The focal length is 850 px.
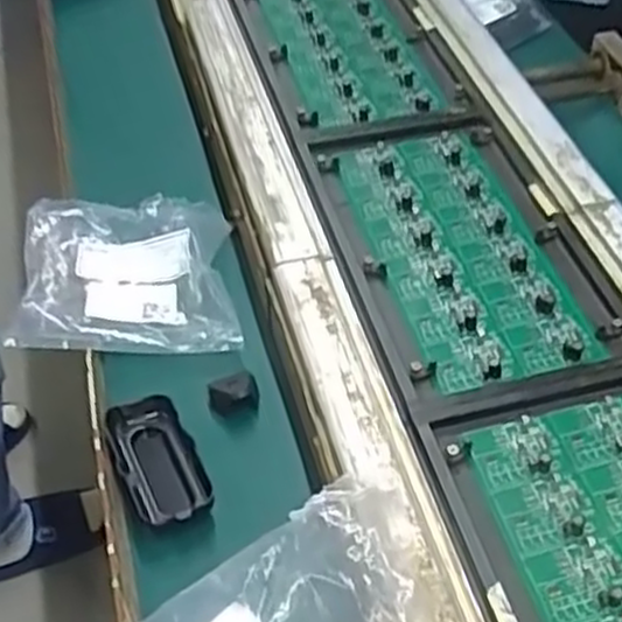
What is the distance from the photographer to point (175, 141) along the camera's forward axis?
1312 mm

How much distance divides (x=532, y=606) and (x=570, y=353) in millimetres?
208

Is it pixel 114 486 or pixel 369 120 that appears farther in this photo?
pixel 369 120

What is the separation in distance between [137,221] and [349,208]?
0.187m

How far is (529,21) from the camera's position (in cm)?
111.9

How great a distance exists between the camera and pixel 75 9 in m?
1.190

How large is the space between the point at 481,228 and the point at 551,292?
0.090 metres

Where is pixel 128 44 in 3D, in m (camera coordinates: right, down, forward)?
(-0.240, -0.347, 1.220)

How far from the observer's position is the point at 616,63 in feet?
3.230

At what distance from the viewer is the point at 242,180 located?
2.528ft

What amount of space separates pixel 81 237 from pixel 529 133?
0.411 metres

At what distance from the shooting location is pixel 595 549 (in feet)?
1.620

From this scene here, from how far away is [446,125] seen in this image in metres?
0.815

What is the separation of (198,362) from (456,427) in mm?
224

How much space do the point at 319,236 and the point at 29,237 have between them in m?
0.262

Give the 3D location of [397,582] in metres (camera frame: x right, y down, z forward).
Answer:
(0.045, 0.142, 0.426)

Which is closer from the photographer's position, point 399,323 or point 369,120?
point 399,323

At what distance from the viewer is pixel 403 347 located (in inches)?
24.50

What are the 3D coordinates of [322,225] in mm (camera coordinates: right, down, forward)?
(11, -67, 715)

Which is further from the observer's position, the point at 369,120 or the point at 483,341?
the point at 369,120

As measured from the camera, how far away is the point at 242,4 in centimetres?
100.8
